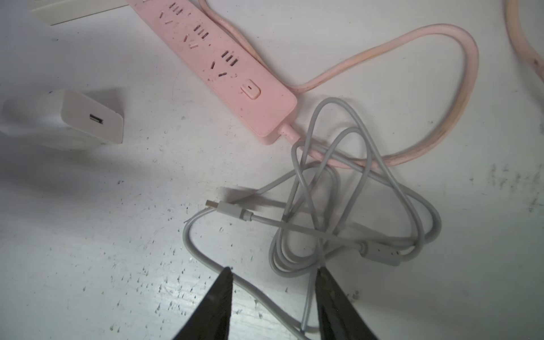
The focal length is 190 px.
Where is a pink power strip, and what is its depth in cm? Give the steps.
Position in the image: (250, 90)
Edges: (197, 74), (232, 39)
Size in pixels = √((232 - 197)² + (74 - 39)²) = 49 px
Real size ≈ 4.4 cm
Distance = focal length × real size / size in pixels = 190 × 4.4 / 49 = 17.1 cm
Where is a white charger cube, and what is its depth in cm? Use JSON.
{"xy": [59, 119], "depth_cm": 14.9}
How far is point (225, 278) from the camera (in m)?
0.086
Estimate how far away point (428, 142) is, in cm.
16.0
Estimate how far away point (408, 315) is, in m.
0.139
